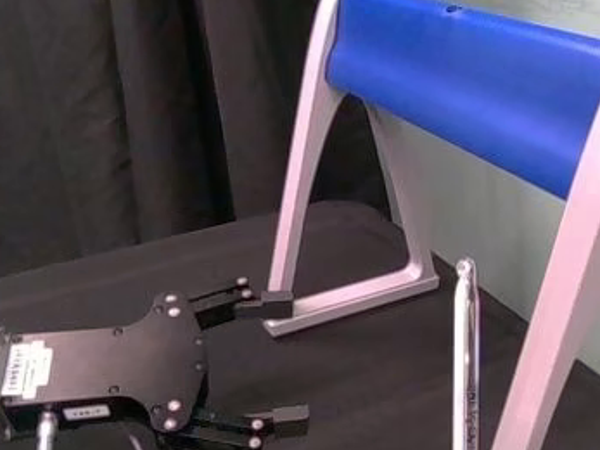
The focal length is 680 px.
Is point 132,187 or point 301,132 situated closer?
point 301,132

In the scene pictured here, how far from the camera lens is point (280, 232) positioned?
0.548 metres

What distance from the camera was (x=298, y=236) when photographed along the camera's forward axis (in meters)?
0.545

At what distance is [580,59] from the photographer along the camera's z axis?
0.942 feet

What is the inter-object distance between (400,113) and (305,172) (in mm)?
121

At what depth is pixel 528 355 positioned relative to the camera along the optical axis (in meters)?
0.301

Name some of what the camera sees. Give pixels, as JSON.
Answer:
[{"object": "thermometer", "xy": [460, 419]}]

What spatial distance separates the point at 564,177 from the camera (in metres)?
0.294

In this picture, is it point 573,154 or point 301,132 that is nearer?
point 573,154

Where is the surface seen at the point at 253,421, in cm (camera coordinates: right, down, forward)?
(-2.3, 9.7, 33.7)

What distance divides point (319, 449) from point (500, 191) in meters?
0.653

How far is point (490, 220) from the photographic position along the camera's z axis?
105.1 centimetres

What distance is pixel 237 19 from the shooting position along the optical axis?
87.8 centimetres

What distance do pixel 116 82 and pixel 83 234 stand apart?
0.886ft

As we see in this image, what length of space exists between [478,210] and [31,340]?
0.830 metres

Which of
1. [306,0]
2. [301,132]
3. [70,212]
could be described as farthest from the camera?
[70,212]

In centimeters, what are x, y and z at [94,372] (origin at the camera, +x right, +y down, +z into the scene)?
(-10.2, 7.4, 35.3)

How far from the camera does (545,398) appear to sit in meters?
0.295
